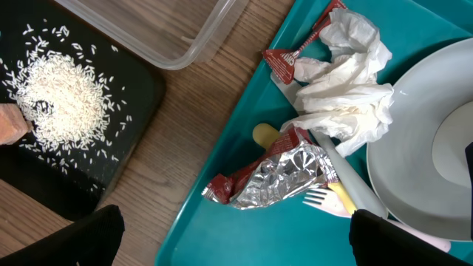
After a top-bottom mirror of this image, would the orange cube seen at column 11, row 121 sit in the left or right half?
left

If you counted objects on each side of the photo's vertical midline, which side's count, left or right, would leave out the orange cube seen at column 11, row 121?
right

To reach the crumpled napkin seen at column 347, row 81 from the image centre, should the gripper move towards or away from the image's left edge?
away from

